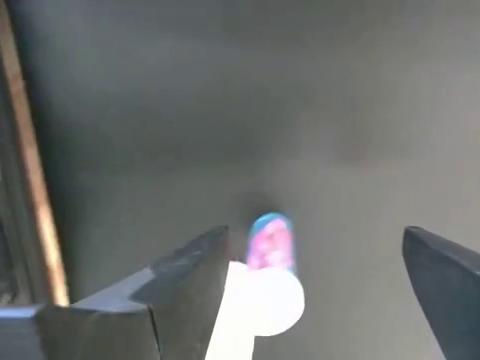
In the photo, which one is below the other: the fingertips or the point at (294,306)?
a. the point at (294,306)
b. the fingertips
a.
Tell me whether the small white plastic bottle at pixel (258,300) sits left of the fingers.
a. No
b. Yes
b.
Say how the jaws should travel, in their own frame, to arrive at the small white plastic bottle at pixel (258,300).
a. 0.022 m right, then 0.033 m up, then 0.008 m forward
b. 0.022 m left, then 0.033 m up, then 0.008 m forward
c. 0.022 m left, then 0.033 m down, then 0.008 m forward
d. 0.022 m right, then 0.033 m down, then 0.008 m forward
c.
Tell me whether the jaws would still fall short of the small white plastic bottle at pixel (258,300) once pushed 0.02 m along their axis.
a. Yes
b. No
b.
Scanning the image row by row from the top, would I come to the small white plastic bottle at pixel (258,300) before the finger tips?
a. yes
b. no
b.
